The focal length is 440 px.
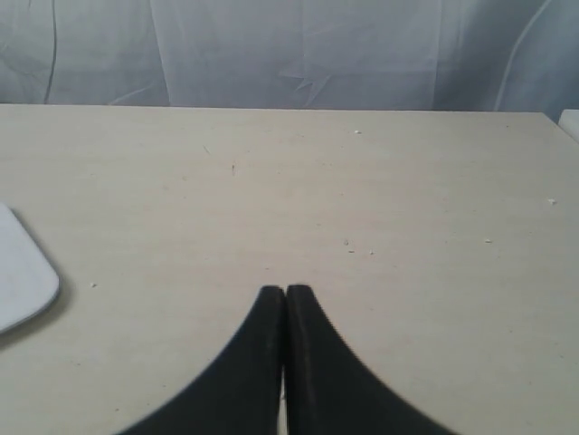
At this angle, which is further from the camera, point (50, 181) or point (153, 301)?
point (50, 181)

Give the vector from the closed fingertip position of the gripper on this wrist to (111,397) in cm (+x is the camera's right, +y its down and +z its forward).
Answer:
(-11.0, 9.2, 16.2)

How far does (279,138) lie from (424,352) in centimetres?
37.1

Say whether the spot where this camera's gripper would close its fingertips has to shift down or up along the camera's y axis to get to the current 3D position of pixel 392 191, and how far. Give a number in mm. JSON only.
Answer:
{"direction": "up", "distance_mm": 40}

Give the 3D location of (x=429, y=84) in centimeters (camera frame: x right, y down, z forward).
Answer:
(26.2, -21.2, 83.1)

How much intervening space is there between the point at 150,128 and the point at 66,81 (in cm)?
35.1

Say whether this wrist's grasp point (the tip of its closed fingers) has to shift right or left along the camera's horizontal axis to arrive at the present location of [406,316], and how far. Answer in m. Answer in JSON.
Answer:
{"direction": "right", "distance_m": 0.090}

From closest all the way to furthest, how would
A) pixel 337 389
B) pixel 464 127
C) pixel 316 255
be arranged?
1. pixel 337 389
2. pixel 316 255
3. pixel 464 127

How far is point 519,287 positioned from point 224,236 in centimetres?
25.7

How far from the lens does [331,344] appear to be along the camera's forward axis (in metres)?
0.086

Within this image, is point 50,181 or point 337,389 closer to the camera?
point 337,389

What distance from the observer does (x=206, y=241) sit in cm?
41.5

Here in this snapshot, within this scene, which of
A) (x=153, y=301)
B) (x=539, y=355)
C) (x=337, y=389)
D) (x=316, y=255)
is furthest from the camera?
(x=316, y=255)

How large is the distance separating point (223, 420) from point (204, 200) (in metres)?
0.425

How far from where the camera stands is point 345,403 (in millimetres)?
66

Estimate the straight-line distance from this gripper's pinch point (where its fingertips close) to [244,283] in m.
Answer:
0.253

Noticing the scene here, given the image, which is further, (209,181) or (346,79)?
(346,79)

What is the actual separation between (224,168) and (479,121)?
0.382 meters

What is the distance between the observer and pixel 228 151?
0.578 meters

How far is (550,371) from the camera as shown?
300 millimetres

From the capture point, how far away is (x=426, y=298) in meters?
0.354

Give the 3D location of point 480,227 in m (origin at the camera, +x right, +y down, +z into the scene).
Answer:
(0.187, 0.027, 0.436)

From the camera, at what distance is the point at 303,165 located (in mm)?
547

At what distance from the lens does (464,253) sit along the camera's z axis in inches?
15.80

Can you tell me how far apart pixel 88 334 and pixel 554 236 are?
0.410 metres

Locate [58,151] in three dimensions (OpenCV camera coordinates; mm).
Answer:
(-293, -61, 575)

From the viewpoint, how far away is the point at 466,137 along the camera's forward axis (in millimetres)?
613
